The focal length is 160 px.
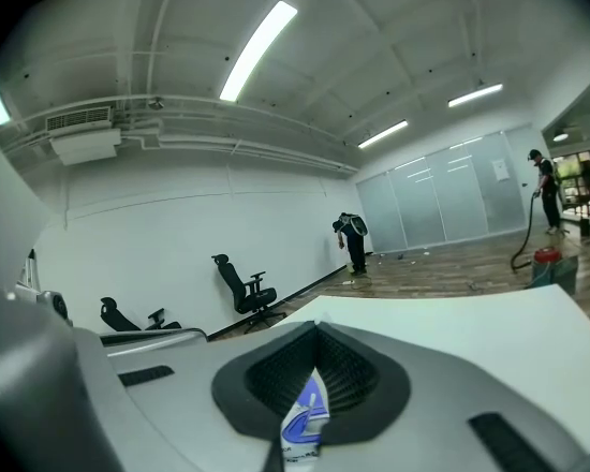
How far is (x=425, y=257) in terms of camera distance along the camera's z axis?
2.57 metres

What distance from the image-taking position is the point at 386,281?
222.4 centimetres

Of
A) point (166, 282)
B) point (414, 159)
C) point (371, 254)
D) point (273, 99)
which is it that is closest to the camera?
point (166, 282)

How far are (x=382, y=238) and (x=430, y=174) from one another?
83.65 inches

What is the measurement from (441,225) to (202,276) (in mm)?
4882

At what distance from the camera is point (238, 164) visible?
9.086 feet

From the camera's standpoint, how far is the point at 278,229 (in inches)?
117.02

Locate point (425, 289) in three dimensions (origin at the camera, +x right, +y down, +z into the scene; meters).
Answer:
(1.592, 0.647, 1.549)

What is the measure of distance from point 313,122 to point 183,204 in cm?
320.1

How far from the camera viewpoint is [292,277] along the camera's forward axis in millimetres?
2913

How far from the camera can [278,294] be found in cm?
267.2

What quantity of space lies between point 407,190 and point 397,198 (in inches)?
13.27

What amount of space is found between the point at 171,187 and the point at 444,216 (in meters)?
5.34

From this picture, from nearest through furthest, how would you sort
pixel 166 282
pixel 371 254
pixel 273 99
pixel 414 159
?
pixel 166 282
pixel 273 99
pixel 414 159
pixel 371 254

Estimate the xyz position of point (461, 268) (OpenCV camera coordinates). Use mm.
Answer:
(2352, 441, 1566)

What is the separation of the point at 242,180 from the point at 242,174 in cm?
13.1

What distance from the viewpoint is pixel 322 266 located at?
338.3cm

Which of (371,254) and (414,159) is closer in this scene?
(414,159)

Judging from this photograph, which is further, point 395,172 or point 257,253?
point 395,172

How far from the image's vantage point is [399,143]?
3.38 m

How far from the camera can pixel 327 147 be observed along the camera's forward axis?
402.6 cm

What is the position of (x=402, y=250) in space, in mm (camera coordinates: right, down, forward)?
(2882, 367, 3755)

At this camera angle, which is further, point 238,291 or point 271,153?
point 271,153
